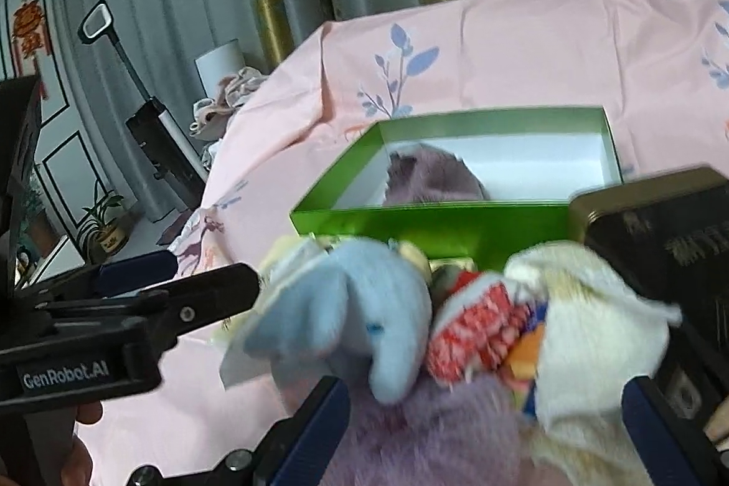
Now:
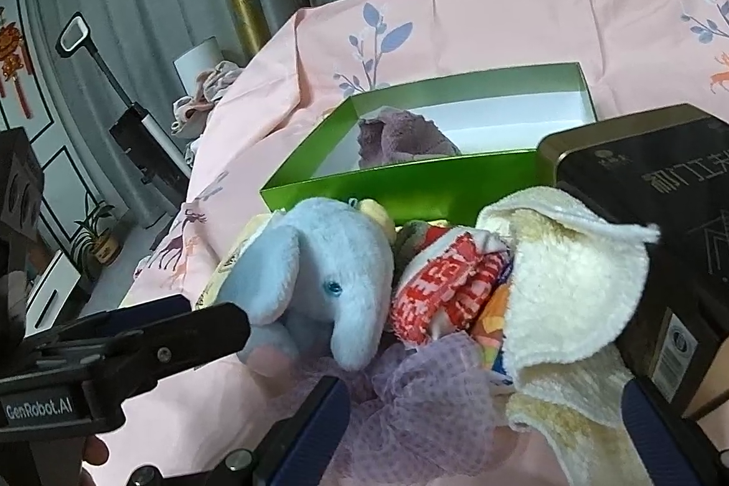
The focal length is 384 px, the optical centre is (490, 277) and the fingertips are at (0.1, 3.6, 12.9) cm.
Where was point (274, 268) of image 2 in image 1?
[322, 310]
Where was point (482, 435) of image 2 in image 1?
[508, 468]
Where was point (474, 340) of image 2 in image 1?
[504, 384]
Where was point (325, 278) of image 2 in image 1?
[369, 320]
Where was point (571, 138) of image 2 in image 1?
[602, 199]
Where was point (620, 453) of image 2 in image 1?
out of view
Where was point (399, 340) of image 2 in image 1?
[434, 379]
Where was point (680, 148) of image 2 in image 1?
[699, 215]
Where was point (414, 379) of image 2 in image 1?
[446, 415]
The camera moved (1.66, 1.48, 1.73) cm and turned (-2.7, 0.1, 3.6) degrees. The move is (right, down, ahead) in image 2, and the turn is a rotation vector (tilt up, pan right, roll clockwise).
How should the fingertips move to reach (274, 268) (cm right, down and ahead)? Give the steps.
In image 1: (322, 310)
Lens distortion: too large to triangulate
Estimated depth: about 14.1 cm
Right of the camera: about -9.0 cm
Down from the camera: about -0.4 cm
Offset = (right, down, depth) - fingertips = (-9.0, -0.4, 14.1) - (0.1, 3.6, 12.9) = (-9.1, -4.0, 1.2) cm
Would the fingertips close on that exact spot? no
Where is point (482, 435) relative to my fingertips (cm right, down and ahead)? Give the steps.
In image 1: (508, 468)
Lens distortion: too large to triangulate
Estimated depth: about 14.5 cm
Right of the camera: about -0.3 cm
Down from the camera: about 6.4 cm
Offset = (right, down, depth) - fingertips = (-0.3, 6.4, 14.5) - (0.1, 3.6, 12.9) = (-0.4, 2.8, 1.6) cm
Would the fingertips close on that exact spot? no
